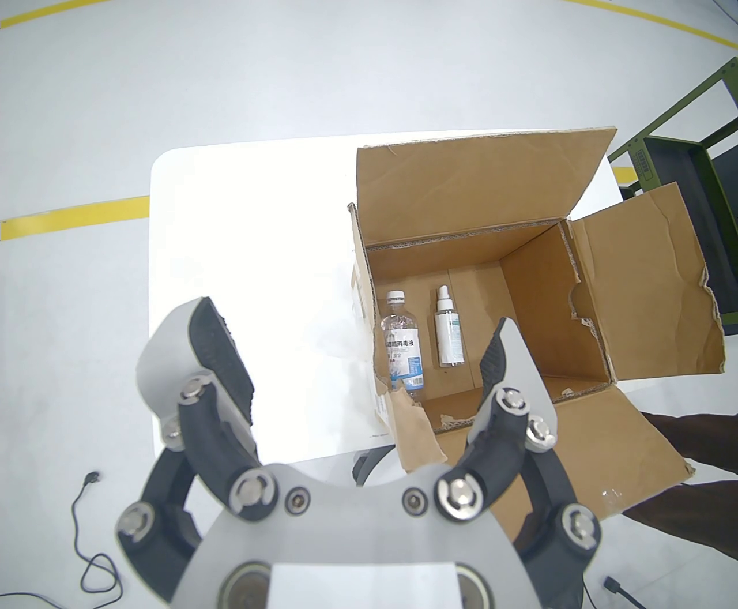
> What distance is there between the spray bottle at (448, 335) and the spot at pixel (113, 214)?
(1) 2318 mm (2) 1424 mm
2
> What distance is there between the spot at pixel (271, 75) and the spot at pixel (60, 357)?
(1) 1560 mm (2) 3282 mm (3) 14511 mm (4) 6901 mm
1
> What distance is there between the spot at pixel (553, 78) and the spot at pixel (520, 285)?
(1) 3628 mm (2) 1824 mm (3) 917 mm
2
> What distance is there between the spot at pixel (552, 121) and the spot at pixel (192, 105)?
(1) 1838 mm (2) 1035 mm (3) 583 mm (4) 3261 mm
1
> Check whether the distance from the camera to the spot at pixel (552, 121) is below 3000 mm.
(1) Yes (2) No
1
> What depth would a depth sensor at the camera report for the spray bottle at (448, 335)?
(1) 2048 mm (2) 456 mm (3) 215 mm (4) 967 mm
2
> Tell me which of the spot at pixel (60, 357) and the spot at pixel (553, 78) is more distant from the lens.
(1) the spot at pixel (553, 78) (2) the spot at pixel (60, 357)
1
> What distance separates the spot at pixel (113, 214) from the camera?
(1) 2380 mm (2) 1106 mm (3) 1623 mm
2
